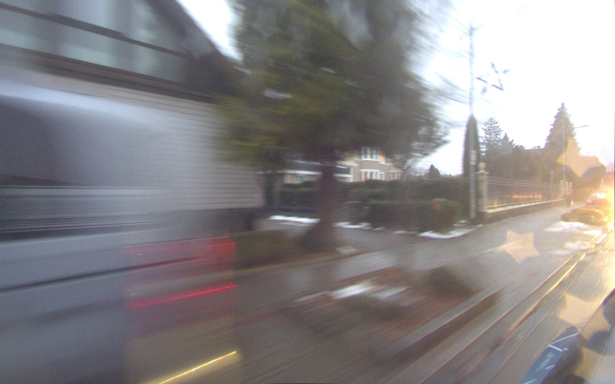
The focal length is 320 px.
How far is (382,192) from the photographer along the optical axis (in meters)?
15.6

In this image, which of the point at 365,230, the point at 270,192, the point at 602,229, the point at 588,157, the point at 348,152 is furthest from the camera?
the point at 588,157

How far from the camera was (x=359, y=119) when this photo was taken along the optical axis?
5.84m

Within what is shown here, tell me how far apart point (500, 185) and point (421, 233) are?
802 centimetres

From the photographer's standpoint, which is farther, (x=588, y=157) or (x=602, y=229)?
(x=588, y=157)

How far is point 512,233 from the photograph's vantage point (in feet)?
34.6

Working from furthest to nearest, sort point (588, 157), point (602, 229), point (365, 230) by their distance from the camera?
point (588, 157)
point (602, 229)
point (365, 230)

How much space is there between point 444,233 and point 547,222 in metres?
7.58

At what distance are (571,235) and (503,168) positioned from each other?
4676 cm

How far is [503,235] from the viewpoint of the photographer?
10.2 meters

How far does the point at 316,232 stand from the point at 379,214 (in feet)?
19.4

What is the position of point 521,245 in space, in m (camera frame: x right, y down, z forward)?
(5.80, 1.47, 8.45)

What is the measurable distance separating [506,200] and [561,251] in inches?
384

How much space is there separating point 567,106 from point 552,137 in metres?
5.19

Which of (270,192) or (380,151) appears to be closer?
(380,151)

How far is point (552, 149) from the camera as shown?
175ft

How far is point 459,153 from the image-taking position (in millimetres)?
16853

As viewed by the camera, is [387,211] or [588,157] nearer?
[387,211]

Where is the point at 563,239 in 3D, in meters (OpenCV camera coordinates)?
(7.94, 1.51, 9.70)

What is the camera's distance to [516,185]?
18.4m

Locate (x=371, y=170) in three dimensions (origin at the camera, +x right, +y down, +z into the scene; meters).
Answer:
(9.10, -2.28, 42.79)

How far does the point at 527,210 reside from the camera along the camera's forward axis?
19954mm

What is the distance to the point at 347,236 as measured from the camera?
9.40 m
